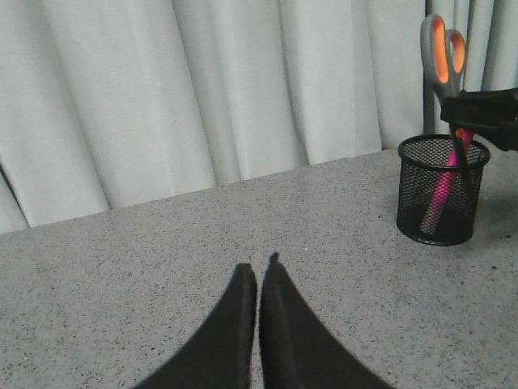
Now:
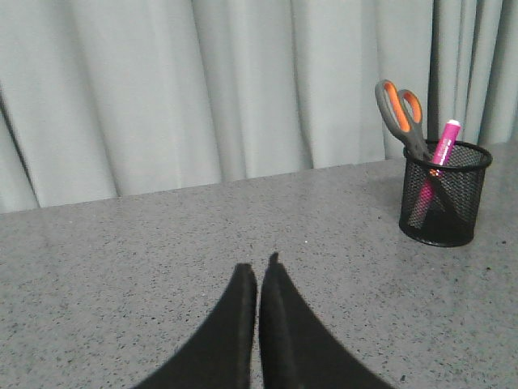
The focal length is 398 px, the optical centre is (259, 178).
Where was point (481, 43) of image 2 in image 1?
[474, 22]
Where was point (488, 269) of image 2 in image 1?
[494, 268]
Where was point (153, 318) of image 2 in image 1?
[153, 348]
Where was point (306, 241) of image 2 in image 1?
[306, 249]
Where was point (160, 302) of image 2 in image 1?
[159, 329]
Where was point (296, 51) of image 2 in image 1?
[283, 45]
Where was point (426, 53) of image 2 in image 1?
[419, 36]
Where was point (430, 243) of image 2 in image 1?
[432, 243]
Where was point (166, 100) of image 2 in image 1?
[150, 108]
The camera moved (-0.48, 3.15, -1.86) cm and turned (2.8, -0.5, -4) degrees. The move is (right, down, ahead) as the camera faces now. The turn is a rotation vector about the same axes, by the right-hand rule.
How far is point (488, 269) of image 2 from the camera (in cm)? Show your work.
Same point in image 1: (494, 268)
Lens distortion: small
Without the rotation = (494, 268) rotated by (-2.8, 0.5, 4) degrees = (494, 306)
Parallax in y = 306 − 269 = 37 px
Pixels from centre = 306 − 178 = 128 px
Depth = (focal length × move down − pixels from centre × move ahead) / parallax = (398 × 3.15 − 128 × (-1.86)) / 37 = (1253.7 − (-238.08)) / 37 = 1491.78 / 37 = 40.3 cm
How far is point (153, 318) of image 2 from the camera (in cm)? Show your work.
Same point in image 1: (153, 348)
Lens distortion: small
Without the rotation = (153, 348) rotated by (-2.8, 0.5, 4) degrees = (142, 363)
Parallax in y = 363 − 318 = 45 px
Pixels from centre = 363 − 178 = 185 px
Depth = (focal length × move down − pixels from centre × move ahead) / parallax = (398 × 3.15 − 185 × (-1.86)) / 45 = (1253.7 − (-344.1)) / 45 = 1597.8 / 45 = 35.5 cm
